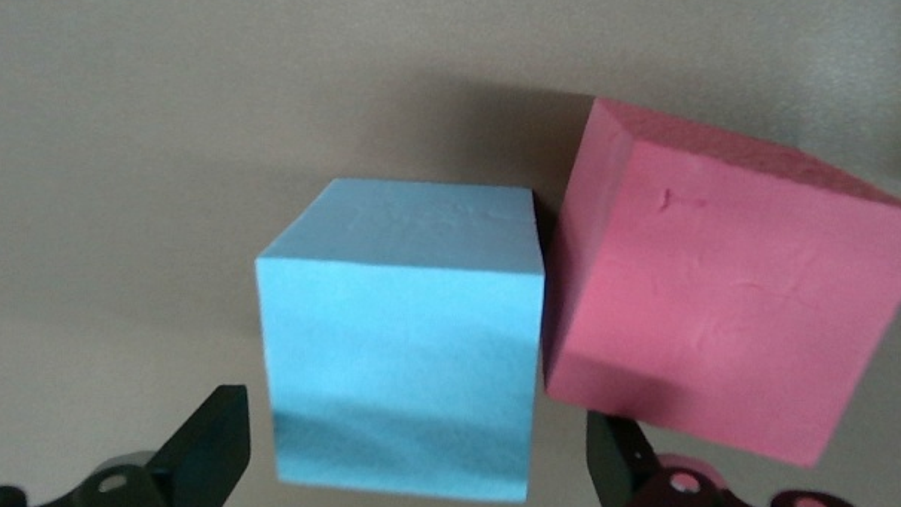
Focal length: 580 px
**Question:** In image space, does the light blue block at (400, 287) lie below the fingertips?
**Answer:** No.

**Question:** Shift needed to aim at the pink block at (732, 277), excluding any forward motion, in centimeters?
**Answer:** 6.6cm right, 5.1cm up.

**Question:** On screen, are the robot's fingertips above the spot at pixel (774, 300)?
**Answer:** No.

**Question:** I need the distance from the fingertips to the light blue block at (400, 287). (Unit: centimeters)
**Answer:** Roughly 6.3cm.

